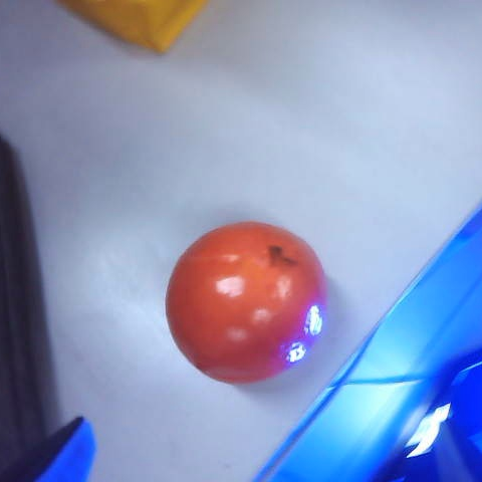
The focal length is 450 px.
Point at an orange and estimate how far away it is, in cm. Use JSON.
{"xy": [246, 302], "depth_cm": 18.8}
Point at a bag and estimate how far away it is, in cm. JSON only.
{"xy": [139, 18], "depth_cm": 29.2}
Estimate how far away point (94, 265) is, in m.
0.269
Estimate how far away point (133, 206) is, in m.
0.282
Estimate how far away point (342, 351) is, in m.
0.255
